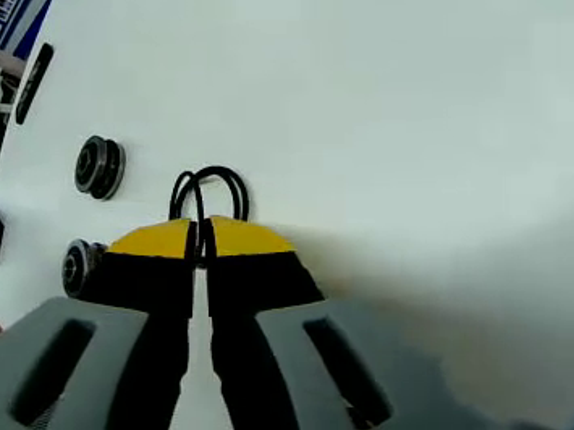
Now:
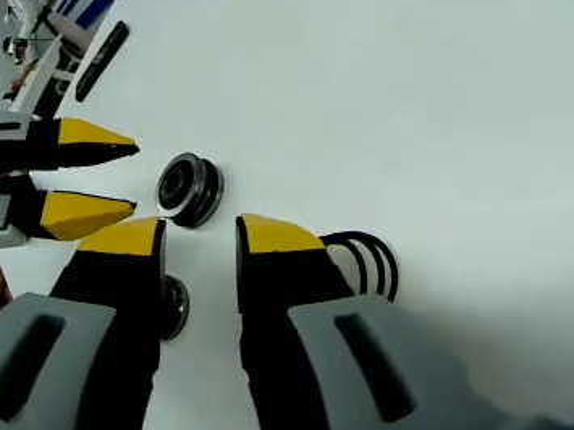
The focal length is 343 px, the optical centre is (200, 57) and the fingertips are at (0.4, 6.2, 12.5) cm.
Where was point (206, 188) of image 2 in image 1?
[108, 161]
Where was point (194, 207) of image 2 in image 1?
[102, 179]
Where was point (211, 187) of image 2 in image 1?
[113, 160]
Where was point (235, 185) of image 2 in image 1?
[132, 155]
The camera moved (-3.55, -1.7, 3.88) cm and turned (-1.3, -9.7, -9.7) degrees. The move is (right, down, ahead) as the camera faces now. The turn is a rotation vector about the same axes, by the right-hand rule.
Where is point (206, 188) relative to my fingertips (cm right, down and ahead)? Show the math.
Match in image 1: (108, 161)
Lens distortion: too large to triangulate
Depth ≈ 17.6 cm
Right of the camera ≈ 0.3 cm
Down from the camera ≈ 7.1 cm
Offset = (right, down, depth) - fingertips = (0.3, 7.1, 17.6) - (0.4, 6.2, 12.5) = (-0.1, 0.9, 5.1) cm
Between the fingers? no
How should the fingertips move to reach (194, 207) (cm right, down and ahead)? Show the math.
Match in image 1: (102, 179)
Lens distortion: significant, but it mostly cancels in the depth
Without the rotation = (102, 179) rotated by (1.3, 9.7, 9.7) degrees = (145, 153)
Parallax in y = 153 - 207 = -54 px
Pixels from centre = 153 - 57 = 96 px
Depth = (focal length × move down - pixels from centre × move ahead) / parallax = (343 × (-1.7) - 96 × 3.88) / (-54) = (-583.1 - 372.48) / (-54) = -955.58 / (-54) = 17.7 cm
Right of the camera ≈ -0.3 cm
Down from the camera ≈ 8.3 cm
Offset = (right, down, depth) - fingertips = (-0.3, 8.3, 17.7) - (0.4, 6.2, 12.5) = (-0.7, 2.1, 5.2) cm
Between the fingers? no
